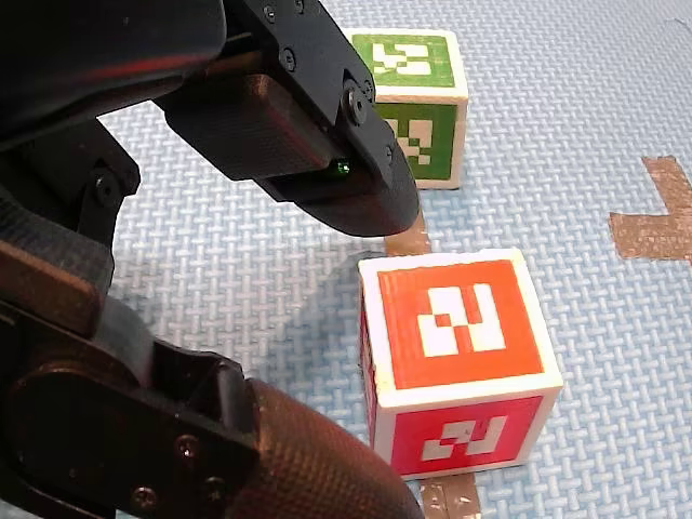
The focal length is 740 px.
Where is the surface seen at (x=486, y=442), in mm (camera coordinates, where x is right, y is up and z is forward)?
(35, -29, 137)

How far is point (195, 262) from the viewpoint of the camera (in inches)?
7.47

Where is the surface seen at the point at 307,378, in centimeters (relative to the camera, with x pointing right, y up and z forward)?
(0.1, -1.9, 16.7)

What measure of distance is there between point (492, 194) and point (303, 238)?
0.056 meters

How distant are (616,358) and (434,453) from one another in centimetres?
5.9

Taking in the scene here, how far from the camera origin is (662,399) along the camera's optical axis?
0.508ft

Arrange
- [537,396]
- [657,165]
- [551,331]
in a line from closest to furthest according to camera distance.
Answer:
[537,396], [551,331], [657,165]

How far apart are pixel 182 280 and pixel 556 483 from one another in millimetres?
105

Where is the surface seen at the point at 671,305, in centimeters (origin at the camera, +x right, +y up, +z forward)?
(9.7, -0.3, 17.1)

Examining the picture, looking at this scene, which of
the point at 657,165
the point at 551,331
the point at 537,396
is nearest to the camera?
the point at 537,396

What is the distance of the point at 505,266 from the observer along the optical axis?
0.454ft

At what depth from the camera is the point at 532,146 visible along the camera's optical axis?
0.702 ft

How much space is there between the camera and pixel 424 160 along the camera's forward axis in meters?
0.193

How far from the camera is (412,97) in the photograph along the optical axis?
0.176 metres

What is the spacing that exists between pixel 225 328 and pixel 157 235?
0.122 ft

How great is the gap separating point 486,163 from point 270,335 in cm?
8.6

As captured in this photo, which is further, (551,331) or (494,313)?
(551,331)

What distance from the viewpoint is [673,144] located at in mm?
213

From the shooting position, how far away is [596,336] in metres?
0.168

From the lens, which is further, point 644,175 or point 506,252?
point 644,175

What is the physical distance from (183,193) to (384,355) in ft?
0.324

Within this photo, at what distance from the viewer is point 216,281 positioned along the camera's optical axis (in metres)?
0.185

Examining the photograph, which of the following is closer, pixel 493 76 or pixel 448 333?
pixel 448 333
